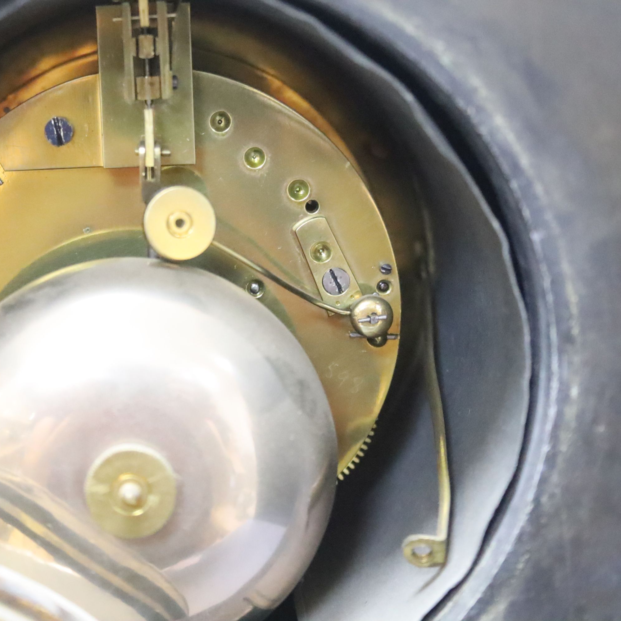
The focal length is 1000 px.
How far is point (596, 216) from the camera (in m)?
0.135
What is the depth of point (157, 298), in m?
0.151
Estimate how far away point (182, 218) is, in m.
0.155
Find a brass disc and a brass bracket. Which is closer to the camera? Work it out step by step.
Brass disc: at (110, 224), depth ≈ 17.8 cm
Brass bracket: at (439, 540), depth ≈ 15.4 cm
Depths: 15.4 < 17.8
Answer: brass bracket
